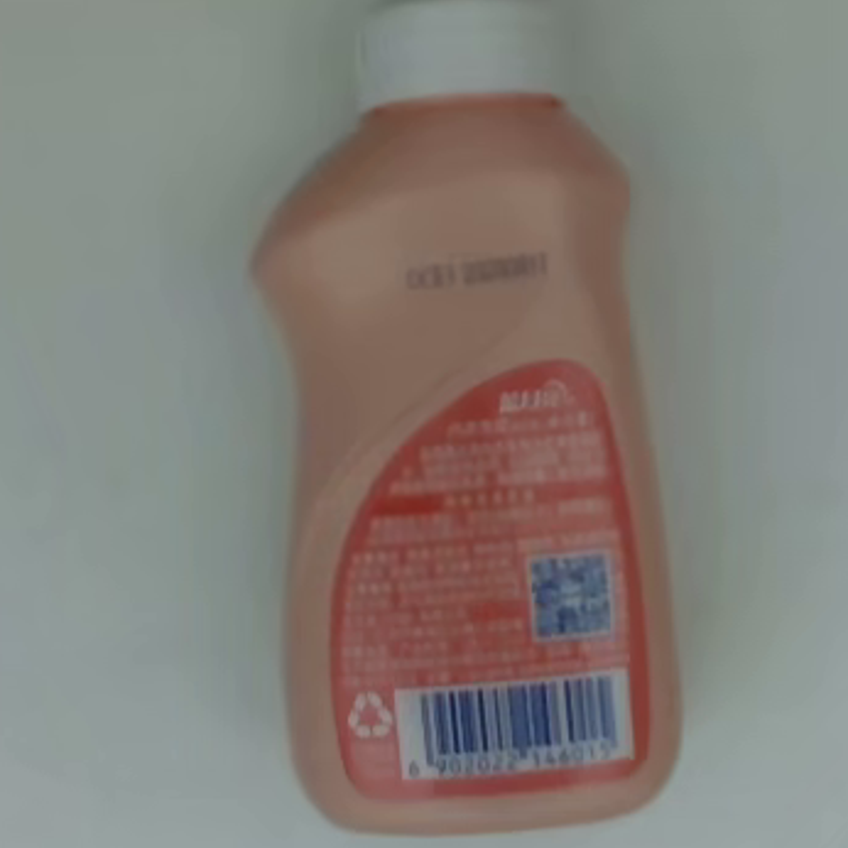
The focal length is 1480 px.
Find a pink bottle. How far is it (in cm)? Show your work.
Pixel: (486, 675)
Endpoints: (302, 426), (642, 400)
Size in pixels = sqrt((642 - 302)^2 + (426 - 400)^2) = 341 px
Real size: about 4.6 cm
Distance = focal length * real size / size in pixels = 1480 * 4.6 / 341 = 20.0 cm
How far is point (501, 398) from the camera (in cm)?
18.8
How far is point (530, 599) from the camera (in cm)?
19.1
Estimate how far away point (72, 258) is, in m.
0.217
